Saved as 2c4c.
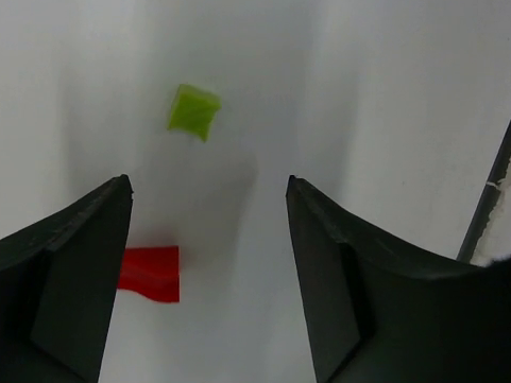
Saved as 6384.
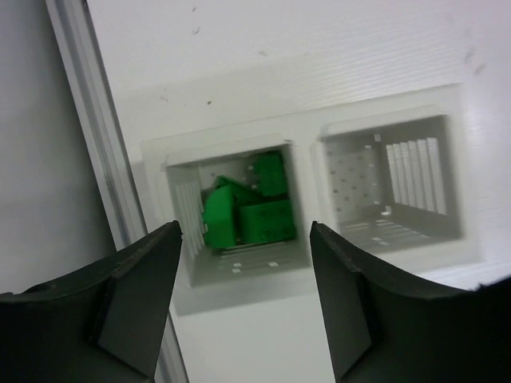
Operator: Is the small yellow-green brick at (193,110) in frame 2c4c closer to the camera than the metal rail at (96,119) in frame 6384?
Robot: Yes
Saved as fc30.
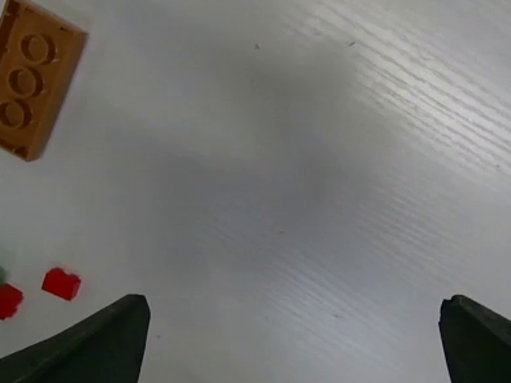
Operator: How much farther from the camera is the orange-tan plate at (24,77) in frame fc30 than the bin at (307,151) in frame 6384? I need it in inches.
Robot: 1.8 inches
